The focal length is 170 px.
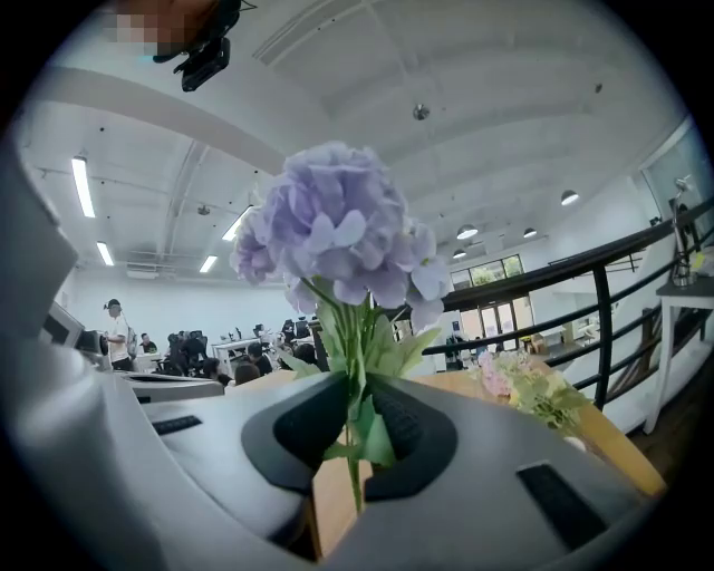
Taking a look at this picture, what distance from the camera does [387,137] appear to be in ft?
7.251

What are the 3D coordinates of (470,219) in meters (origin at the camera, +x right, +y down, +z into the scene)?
(3.641, -2.096, 4.608)

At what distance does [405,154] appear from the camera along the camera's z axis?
2591 mm

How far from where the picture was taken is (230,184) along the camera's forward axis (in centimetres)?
228.1

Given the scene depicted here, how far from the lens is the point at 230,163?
187.8 cm

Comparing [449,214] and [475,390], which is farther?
[449,214]

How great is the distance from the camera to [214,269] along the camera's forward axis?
15.058 ft

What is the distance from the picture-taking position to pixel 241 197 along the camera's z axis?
2698mm

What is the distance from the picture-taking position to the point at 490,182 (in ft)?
10.651

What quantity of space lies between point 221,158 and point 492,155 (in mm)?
5058

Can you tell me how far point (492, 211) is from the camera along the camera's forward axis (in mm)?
4282

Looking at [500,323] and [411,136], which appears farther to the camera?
[500,323]

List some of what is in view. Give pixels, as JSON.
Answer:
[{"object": "purple hydrangea", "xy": [340, 229]}]

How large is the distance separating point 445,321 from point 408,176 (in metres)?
4.407

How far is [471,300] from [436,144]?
3.300m

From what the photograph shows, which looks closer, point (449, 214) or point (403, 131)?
point (403, 131)

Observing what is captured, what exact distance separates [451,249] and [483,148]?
11.471 feet

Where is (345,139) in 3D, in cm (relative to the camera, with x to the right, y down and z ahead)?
(-17.4, -224.6, 214.3)
